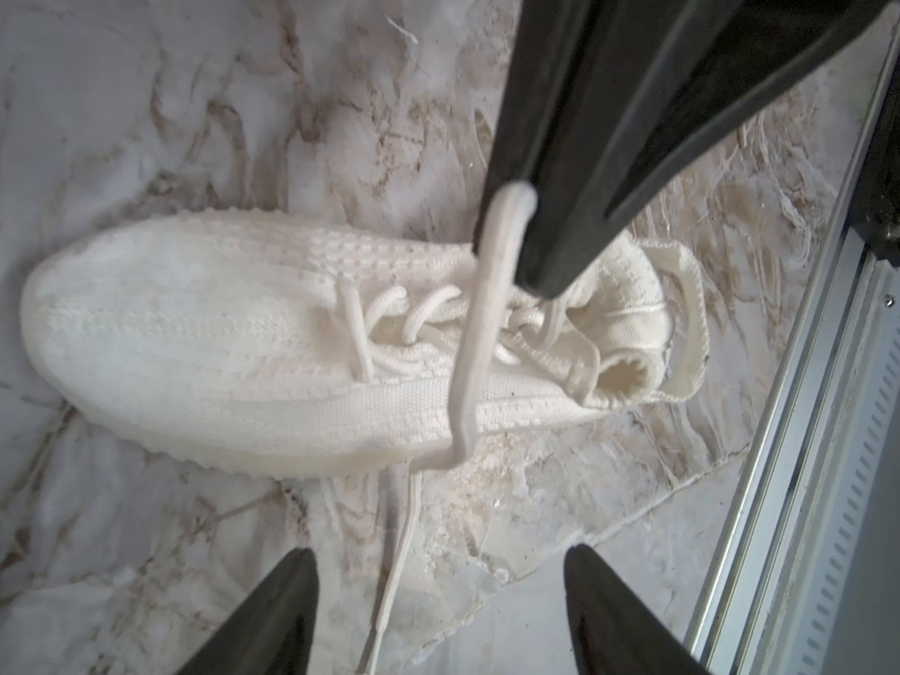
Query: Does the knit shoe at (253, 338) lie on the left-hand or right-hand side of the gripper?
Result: Left
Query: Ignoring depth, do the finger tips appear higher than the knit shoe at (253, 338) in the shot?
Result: No
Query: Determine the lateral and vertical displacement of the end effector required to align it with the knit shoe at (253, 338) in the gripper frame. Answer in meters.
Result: Left: 0.058 meters, up: 0.038 meters
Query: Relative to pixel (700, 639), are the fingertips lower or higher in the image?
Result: Higher
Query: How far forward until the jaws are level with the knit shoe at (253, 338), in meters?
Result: 0.044 meters
